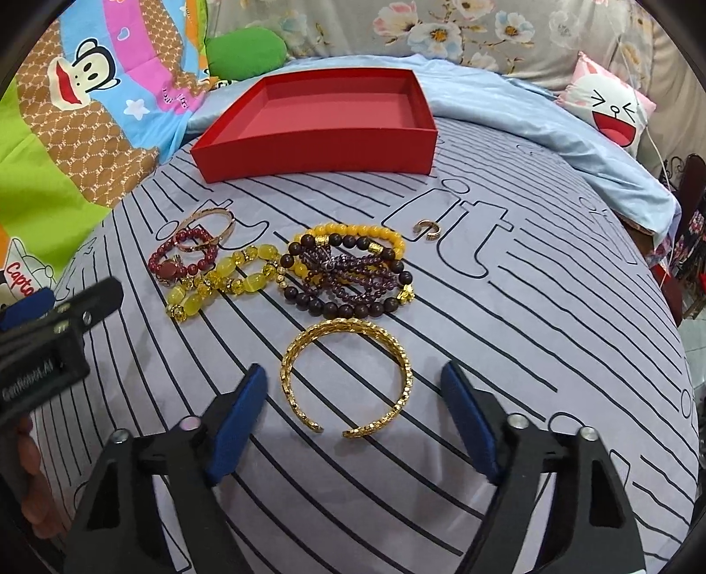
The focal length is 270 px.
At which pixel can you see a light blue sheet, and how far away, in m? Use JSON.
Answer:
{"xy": [530, 111], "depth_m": 0.401}

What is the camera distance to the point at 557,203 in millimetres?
208

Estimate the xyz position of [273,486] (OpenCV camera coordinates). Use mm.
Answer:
(-34, 80, 92)

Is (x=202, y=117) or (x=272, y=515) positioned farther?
(x=202, y=117)

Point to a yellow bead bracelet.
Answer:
(225, 283)

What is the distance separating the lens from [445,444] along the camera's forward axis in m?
0.10

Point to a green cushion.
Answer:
[245,51]

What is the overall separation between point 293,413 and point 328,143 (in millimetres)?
209

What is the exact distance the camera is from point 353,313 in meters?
0.14

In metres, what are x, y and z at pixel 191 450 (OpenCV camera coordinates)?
(-0.046, 0.043, 0.058)

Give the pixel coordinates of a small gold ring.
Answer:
[427,230]

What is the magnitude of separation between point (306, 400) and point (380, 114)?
350mm

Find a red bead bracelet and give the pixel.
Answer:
[185, 261]

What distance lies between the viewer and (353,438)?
10.6 cm

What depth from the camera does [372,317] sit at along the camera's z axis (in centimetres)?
14.3

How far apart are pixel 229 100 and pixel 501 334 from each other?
0.60 m

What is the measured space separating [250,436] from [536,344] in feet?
0.50

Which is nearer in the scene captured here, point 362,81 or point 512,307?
point 512,307

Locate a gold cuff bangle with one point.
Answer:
(347, 375)

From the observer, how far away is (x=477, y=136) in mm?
311

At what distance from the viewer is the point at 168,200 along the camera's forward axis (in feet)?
0.79

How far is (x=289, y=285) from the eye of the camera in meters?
0.15

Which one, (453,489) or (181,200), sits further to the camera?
(181,200)
